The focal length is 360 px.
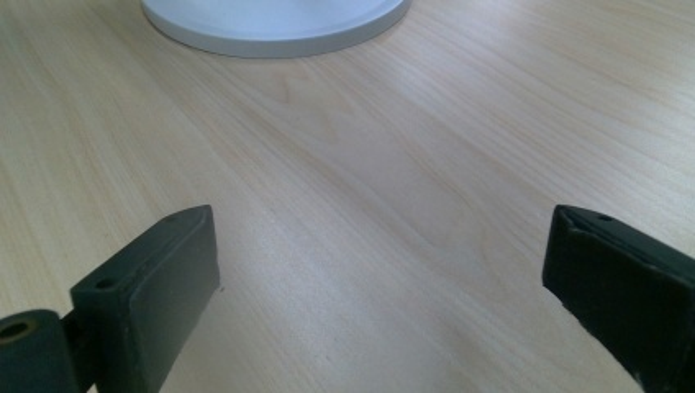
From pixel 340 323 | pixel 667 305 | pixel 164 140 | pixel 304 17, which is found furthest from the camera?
pixel 304 17

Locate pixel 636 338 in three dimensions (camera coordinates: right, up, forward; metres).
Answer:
(0.055, -0.027, 0.067)

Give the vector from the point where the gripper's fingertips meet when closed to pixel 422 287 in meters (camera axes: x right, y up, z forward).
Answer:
(0.020, -0.029, 0.025)

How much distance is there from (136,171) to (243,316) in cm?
9.1

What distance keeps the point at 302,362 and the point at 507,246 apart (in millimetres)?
94

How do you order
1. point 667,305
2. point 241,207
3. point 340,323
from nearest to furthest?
point 667,305, point 340,323, point 241,207

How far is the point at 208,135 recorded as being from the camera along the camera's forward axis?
18.2cm

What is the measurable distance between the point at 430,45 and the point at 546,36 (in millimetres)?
83

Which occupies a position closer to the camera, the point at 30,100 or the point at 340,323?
the point at 340,323

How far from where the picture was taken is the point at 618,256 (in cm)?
7.0

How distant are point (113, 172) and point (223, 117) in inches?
2.31

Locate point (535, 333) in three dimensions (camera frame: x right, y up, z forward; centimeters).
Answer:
(6.8, -5.0, 12.8)

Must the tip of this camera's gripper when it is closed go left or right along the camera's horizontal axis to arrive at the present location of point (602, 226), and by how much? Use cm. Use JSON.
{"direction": "right", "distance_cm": 4.7}

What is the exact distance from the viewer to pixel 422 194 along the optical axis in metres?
0.163

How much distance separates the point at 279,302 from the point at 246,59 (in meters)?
0.156

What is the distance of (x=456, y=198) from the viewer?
0.530 feet

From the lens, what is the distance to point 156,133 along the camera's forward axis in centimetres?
18.2

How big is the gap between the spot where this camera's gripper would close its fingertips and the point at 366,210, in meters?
0.045

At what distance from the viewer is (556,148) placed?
18.1 cm

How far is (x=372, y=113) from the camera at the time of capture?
0.635ft

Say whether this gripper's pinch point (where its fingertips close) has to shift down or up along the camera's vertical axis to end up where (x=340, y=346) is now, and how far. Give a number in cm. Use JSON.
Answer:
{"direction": "down", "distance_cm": 4.6}

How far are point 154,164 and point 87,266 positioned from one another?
5.4cm

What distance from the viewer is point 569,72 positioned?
219 mm

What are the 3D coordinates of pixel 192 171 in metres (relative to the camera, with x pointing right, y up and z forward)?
(-0.073, 0.012, 0.168)

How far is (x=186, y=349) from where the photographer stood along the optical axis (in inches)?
4.80

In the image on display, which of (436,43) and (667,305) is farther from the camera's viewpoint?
(436,43)

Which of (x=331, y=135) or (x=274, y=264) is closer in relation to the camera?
(x=274, y=264)
